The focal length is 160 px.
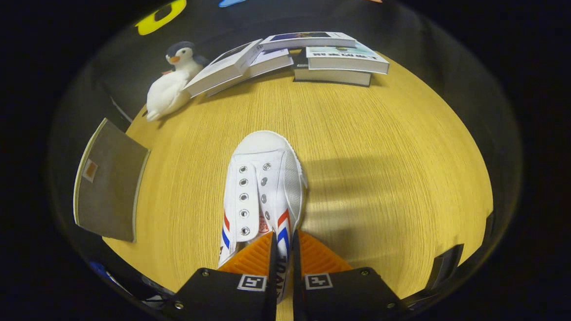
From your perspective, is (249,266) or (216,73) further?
(216,73)

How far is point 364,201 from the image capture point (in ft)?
0.560

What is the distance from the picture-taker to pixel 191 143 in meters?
0.282

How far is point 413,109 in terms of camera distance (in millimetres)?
221

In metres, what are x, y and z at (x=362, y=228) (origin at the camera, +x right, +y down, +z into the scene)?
(0.090, 0.089, 0.156)

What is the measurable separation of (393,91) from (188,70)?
22.00 inches

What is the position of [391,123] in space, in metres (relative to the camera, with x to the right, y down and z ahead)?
(0.172, -0.074, 0.216)

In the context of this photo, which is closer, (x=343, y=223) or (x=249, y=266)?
(x=249, y=266)

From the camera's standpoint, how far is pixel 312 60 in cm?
25.3

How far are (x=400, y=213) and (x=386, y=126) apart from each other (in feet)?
0.503

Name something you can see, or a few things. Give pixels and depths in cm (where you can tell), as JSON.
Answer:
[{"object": "grey box", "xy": [109, 182]}, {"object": "table", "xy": [383, 150], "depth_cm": 19.7}]

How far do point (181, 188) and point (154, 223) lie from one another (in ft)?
0.384

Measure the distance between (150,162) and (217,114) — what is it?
8.75 inches

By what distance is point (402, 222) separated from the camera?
0.145 metres

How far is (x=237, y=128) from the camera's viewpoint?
0.887 feet

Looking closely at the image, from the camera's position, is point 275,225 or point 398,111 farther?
point 398,111

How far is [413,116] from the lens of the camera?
0.213 m

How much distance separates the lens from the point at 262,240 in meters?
0.119
